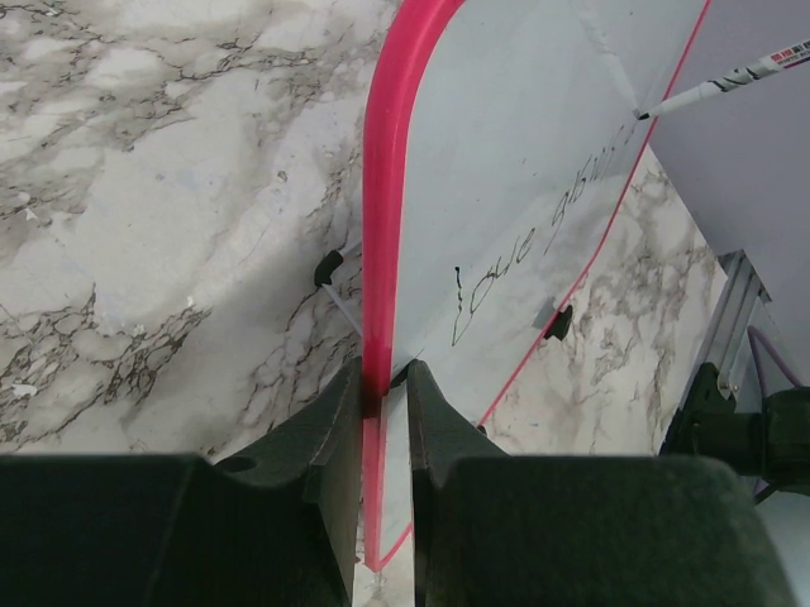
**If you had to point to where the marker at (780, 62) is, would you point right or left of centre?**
right

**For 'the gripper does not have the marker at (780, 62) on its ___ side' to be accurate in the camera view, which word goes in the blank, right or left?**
left

